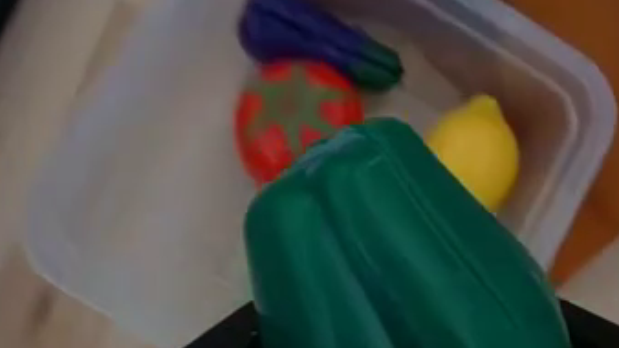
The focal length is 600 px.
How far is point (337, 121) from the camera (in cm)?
22.8
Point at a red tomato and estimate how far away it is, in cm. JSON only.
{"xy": [295, 114], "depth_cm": 22.4}
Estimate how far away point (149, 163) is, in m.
0.265
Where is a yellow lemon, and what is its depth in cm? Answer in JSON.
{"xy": [480, 151], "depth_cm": 24.1}
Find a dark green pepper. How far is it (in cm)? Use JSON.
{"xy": [405, 347], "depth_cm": 7.0}
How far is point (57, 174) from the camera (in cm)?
20.0
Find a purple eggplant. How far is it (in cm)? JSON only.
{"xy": [312, 37], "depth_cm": 24.6}
